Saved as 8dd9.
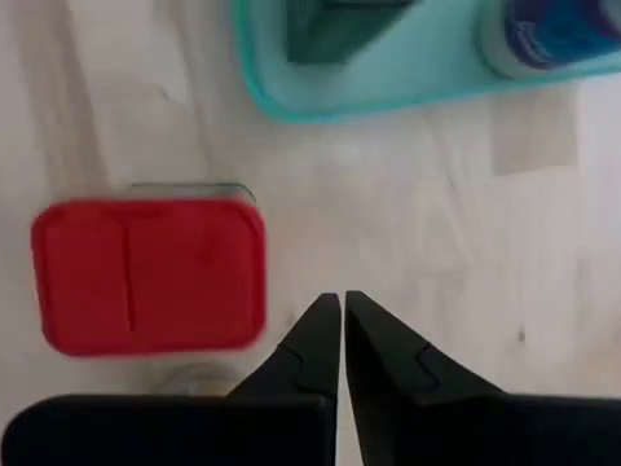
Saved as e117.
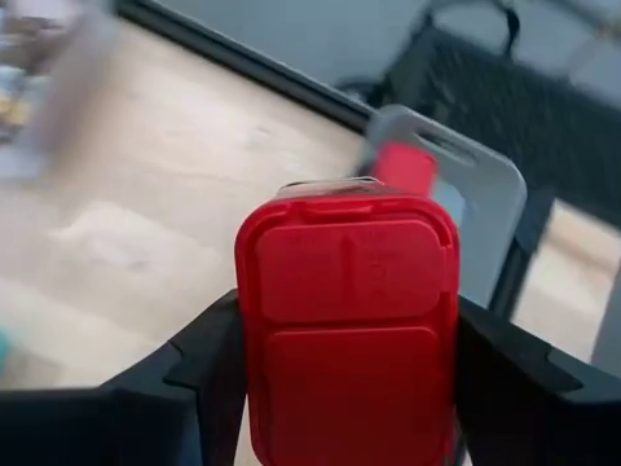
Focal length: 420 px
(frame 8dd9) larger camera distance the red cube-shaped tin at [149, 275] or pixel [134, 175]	Pixel [134, 175].
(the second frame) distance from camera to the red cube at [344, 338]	8.8 cm.
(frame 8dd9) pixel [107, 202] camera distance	11.6 cm.
